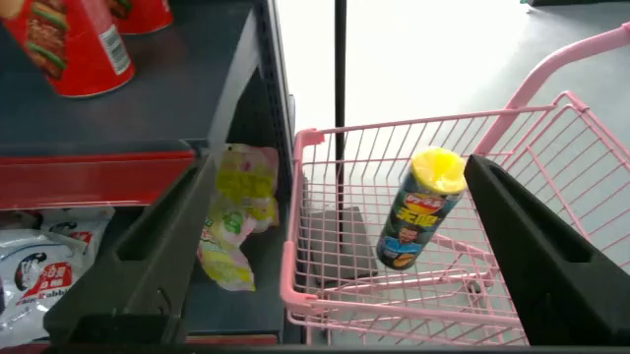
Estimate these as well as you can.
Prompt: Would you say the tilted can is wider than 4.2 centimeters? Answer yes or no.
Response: yes

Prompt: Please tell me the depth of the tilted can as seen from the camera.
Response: ~40.7 centimeters

